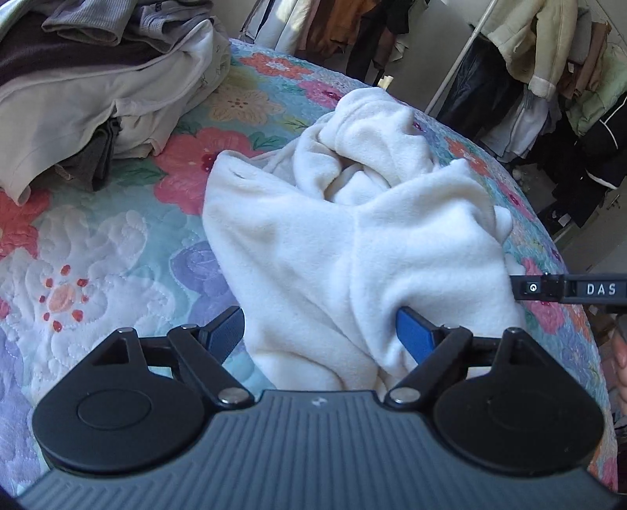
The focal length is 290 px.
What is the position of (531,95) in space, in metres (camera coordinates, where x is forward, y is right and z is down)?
(0.939, 0.973, -0.667)

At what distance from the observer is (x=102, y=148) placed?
0.212m

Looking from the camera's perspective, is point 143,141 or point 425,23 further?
point 425,23

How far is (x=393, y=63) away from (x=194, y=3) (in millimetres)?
947

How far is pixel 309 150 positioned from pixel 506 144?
4.388ft

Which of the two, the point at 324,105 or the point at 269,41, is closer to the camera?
the point at 324,105

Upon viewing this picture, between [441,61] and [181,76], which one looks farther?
[441,61]

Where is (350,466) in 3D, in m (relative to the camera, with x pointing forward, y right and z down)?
(0.041, 0.006, 0.040)

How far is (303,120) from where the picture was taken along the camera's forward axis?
459 millimetres

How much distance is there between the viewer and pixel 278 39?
2.896 feet

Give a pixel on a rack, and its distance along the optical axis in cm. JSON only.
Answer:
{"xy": [463, 53], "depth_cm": 94.9}

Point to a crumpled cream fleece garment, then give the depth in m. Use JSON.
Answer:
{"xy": [352, 243], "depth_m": 0.160}

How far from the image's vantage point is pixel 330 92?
60.6 cm

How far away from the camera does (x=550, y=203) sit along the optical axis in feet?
4.948

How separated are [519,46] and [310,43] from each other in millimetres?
815

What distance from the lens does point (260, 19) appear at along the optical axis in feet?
3.078

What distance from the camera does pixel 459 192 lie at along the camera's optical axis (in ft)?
0.566

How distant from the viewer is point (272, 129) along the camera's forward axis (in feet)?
1.341

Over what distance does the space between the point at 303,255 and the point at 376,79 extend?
3.867 feet
